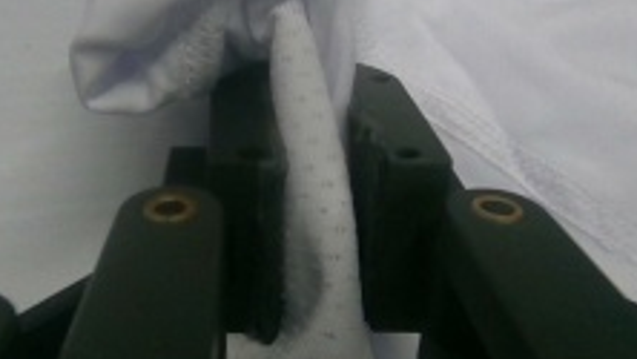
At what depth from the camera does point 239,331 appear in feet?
0.254

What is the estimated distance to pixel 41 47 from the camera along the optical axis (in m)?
0.104

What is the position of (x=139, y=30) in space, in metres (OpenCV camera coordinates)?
(-0.023, -0.019, 0.077)

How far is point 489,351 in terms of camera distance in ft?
0.212

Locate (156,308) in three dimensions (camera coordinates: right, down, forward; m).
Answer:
(-0.016, 0.012, 0.059)

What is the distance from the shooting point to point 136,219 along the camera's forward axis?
0.232 feet

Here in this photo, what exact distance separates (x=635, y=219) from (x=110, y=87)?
94 millimetres

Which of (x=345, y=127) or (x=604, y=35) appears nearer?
(x=345, y=127)

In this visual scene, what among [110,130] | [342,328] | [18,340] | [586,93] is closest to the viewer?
[18,340]

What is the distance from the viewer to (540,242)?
0.238ft

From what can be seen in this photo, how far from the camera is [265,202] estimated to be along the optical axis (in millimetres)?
75

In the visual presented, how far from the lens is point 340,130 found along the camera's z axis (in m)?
0.091

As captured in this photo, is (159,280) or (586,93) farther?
(586,93)

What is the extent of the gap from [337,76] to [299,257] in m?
0.028

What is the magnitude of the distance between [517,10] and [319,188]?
6.2cm

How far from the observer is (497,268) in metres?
0.067

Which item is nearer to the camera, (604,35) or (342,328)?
(342,328)

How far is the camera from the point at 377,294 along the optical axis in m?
0.082

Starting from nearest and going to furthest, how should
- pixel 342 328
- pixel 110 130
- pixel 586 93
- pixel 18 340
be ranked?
pixel 18 340 < pixel 342 328 < pixel 110 130 < pixel 586 93

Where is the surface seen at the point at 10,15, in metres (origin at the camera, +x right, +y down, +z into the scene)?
(-0.054, -0.029, 0.104)

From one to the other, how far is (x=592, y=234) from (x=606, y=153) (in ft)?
0.064

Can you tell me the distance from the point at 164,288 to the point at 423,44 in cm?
6.5

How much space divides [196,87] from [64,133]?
1.21 inches
